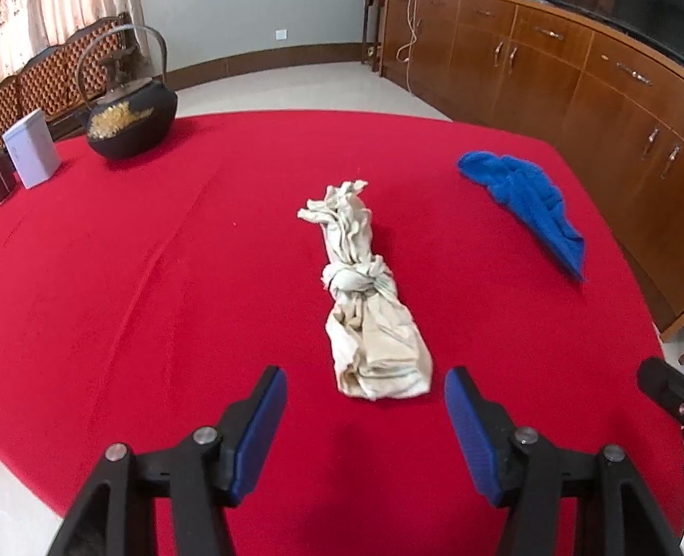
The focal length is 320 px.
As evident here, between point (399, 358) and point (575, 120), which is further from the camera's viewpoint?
point (575, 120)

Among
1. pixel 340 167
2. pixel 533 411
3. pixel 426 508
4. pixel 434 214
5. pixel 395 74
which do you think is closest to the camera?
pixel 426 508

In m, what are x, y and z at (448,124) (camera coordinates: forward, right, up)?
(0.398, 0.148, 0.219)

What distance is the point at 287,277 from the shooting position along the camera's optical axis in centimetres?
21.8

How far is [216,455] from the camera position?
69 mm

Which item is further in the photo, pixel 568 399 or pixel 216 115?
pixel 216 115

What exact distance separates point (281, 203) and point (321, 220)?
88 mm

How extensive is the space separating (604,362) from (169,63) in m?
2.85

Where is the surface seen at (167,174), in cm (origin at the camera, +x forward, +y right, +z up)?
(31.8, -20.3, 12.1)

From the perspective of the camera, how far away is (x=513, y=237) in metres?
0.25

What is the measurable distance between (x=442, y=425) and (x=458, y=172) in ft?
0.84

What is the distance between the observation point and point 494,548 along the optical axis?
104 millimetres

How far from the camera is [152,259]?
0.23 meters

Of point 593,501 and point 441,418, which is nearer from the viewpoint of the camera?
point 593,501

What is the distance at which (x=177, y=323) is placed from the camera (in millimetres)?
194

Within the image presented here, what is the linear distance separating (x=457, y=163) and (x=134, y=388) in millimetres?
338

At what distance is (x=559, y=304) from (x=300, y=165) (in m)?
0.27

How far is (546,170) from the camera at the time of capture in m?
0.33

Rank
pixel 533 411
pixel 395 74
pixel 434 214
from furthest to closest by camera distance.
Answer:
1. pixel 395 74
2. pixel 434 214
3. pixel 533 411

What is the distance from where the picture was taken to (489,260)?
228mm

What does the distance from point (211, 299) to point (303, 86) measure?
2.10m

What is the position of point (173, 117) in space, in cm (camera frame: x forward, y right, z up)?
(37.4, -24.6, 23.1)

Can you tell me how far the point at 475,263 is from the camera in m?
0.23
